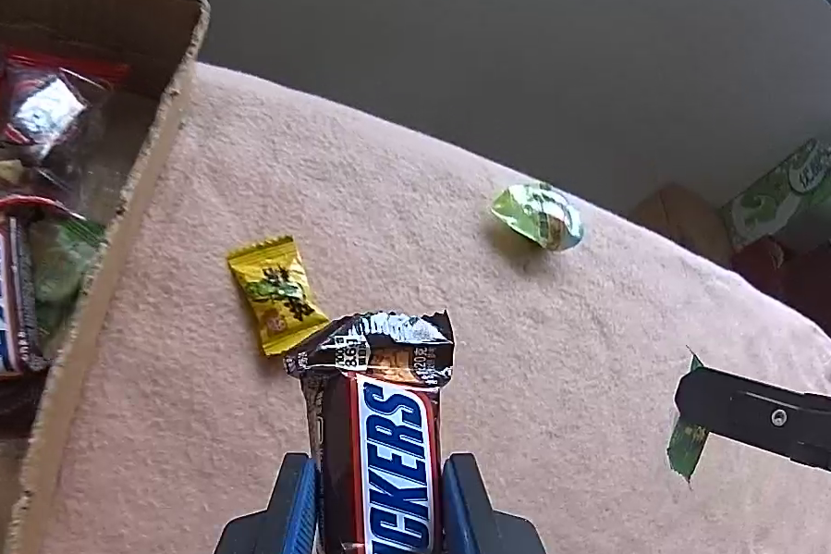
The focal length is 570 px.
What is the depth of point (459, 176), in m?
0.292
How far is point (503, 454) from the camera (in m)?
0.235
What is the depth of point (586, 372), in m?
0.273
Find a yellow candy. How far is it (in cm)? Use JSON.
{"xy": [274, 290], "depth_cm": 21.5}
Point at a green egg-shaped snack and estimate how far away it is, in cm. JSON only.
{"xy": [537, 213], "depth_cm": 28.0}
